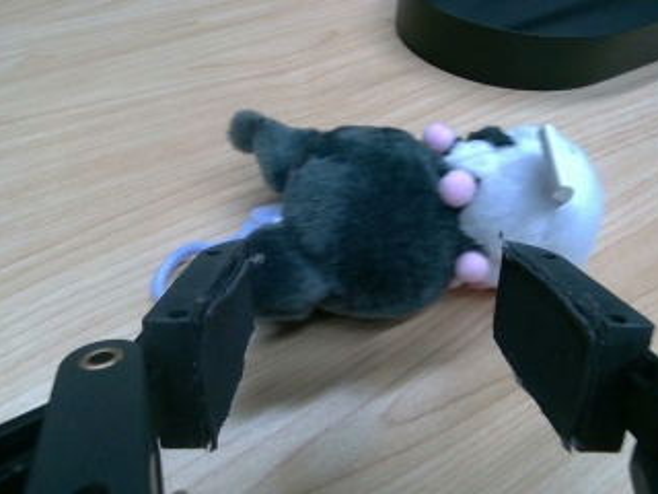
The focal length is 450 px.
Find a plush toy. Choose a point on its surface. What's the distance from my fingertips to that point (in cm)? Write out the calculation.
Where the fingertips would meet: pixel (371, 277), depth ≈ 11.4 cm
Plush toy: pixel (523, 184), depth ≈ 12.5 cm
Ahead = object depth - fingertip depth = 12.5 - 11.4 = 1.1 cm
Right of the fingertips ≈ 4.4 cm
Down from the fingertips ≈ -2.5 cm
Total distance = √(ahead² + right² + down²) = √(1.1² + 4.4² + (-2.5)²) = 5.2 cm
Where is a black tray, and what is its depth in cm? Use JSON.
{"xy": [513, 44], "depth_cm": 23.2}
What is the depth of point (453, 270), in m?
0.135
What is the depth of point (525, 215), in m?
0.125
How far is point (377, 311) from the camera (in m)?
0.133
